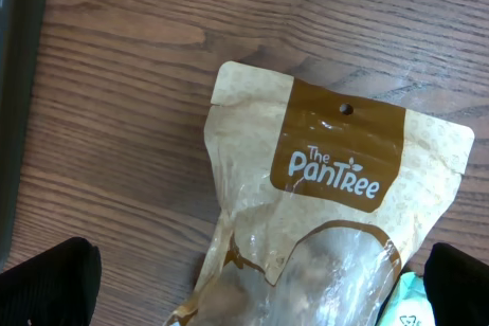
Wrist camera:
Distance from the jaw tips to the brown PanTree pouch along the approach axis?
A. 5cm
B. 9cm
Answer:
B.
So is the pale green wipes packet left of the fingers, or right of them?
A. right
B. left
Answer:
A.
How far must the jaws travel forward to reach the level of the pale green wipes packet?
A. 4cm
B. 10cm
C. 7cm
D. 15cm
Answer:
C.
